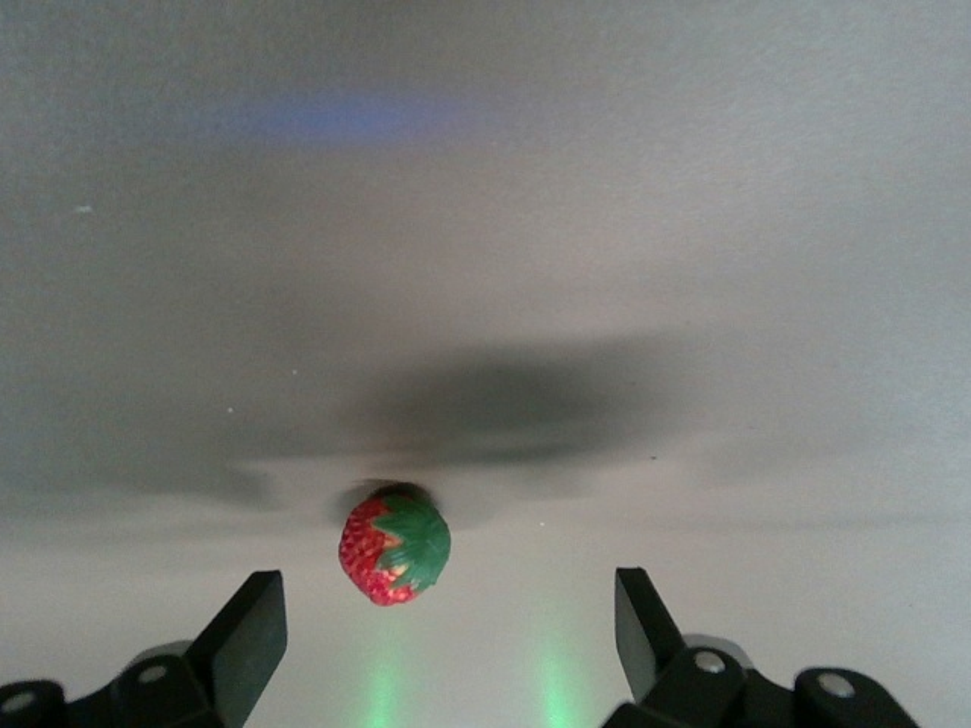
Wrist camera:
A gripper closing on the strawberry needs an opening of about 0.031 m.
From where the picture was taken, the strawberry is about 0.166 m away.
